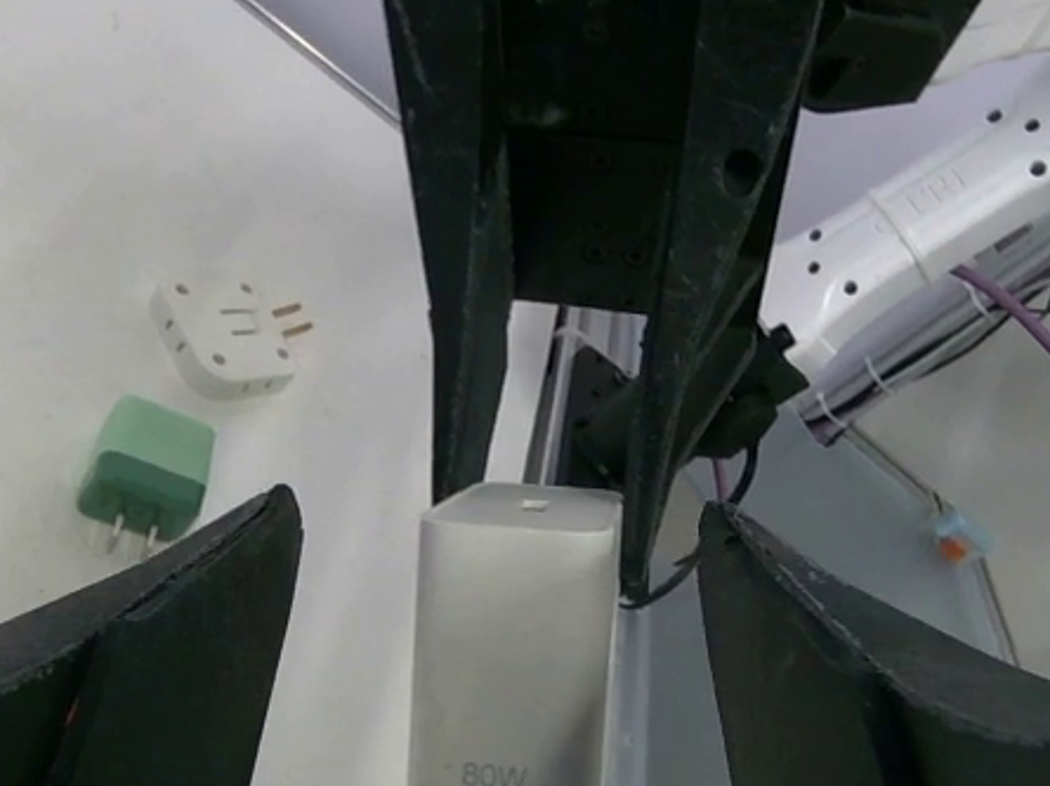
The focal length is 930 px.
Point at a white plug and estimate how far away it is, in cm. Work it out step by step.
Location: (222, 331)
Endpoints: (163, 337), (289, 337)
Size in pixels = 289 - 163 = 126 px
Real size ≈ 5.9 cm
Depth = focal length * real size / size in pixels = 930 * 5.9 / 126 = 43.5 cm
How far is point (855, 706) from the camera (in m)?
0.079
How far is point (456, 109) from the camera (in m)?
0.175
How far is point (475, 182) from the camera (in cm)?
17.8
